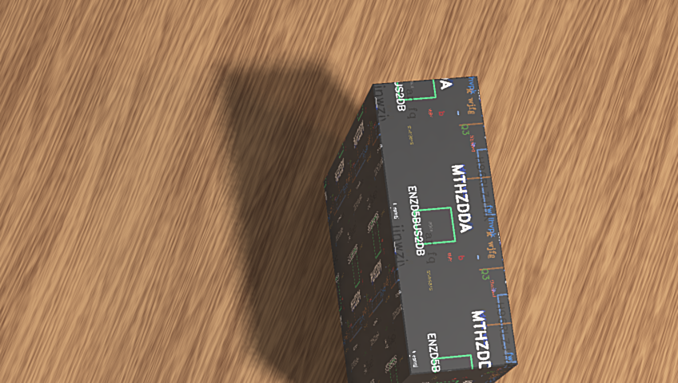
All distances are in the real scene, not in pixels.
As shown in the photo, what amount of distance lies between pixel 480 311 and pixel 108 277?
298 mm

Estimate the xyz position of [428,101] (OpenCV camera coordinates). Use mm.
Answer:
(50, -50, 1150)

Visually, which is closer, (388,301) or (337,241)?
(388,301)

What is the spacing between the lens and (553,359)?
4.418 feet

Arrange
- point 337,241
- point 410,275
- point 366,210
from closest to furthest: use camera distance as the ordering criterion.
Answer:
1. point 410,275
2. point 366,210
3. point 337,241

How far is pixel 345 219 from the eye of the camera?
1.278m

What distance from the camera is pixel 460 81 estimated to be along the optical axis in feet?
3.791

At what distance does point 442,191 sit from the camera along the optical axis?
1138 millimetres

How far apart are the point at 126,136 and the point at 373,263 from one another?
0.764 ft

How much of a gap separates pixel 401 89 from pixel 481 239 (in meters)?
0.095

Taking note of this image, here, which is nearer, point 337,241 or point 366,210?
point 366,210

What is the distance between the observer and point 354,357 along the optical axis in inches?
50.75

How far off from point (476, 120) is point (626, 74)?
0.281m

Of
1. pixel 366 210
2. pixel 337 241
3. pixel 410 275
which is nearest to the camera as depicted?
pixel 410 275

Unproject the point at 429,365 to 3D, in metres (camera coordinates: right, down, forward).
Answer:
(0.049, 0.093, 1.113)

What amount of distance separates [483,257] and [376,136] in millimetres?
90

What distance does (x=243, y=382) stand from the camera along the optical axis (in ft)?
4.316

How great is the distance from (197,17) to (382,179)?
0.280 m

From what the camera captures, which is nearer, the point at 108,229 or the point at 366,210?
the point at 366,210

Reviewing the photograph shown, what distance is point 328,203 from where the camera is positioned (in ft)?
4.406

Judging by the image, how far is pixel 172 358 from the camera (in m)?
1.313

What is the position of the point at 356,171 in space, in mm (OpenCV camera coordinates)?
(10, -12, 1226)

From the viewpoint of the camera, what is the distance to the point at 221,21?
1.374 meters
